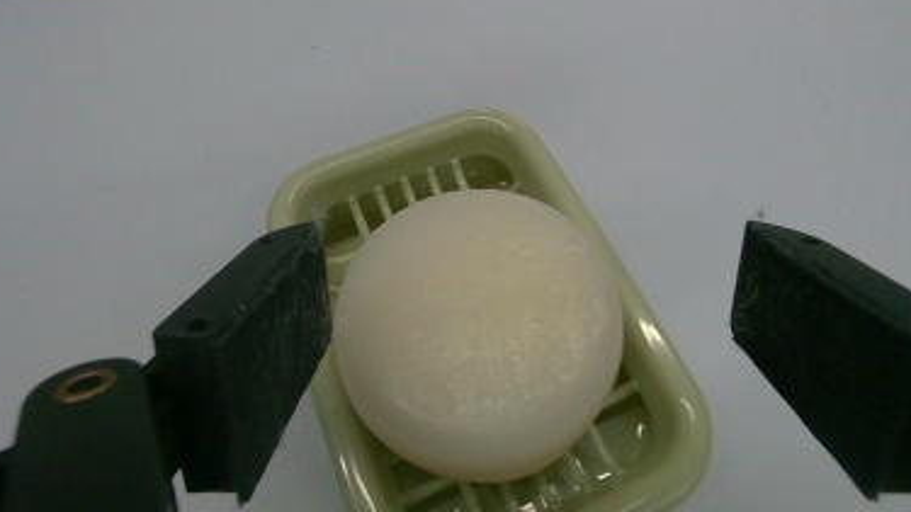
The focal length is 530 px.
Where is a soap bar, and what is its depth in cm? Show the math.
Location: (477, 311)
Edges: (412, 462), (542, 204)
Size in pixels = √((542 - 412)² + (462 - 204)²) = 289 px
Real size ≈ 6.5 cm
Distance from the camera = focal length · real size / size in pixels = 530 · 6.5 / 289 = 11.9 cm
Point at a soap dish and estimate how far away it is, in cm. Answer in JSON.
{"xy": [632, 469], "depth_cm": 12.3}
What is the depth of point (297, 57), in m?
0.23
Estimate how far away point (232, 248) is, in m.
0.18
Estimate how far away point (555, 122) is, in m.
0.21
